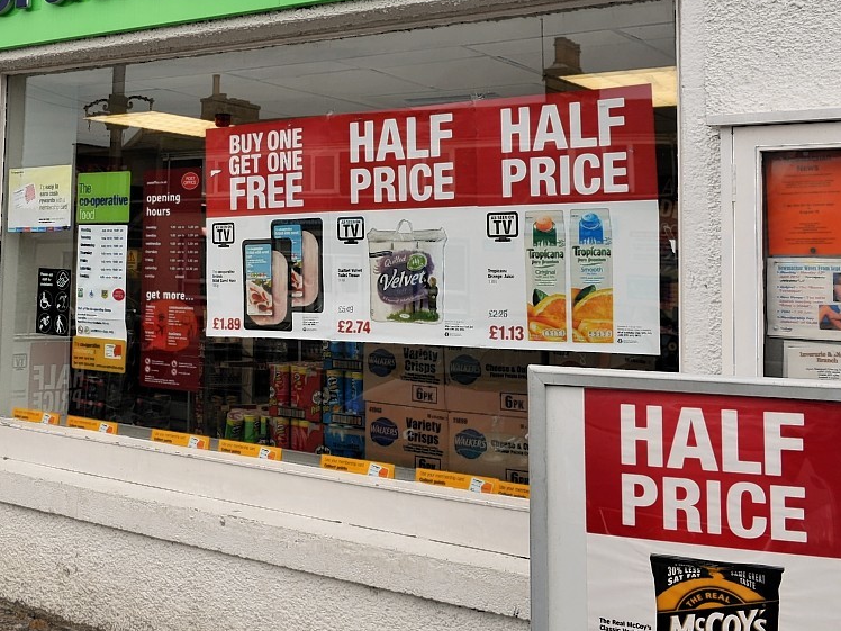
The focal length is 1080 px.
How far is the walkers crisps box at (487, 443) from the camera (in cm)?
408.2
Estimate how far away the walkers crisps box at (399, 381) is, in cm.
430.5
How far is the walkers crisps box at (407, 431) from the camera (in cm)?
430.9
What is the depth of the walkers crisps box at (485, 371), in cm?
407.8
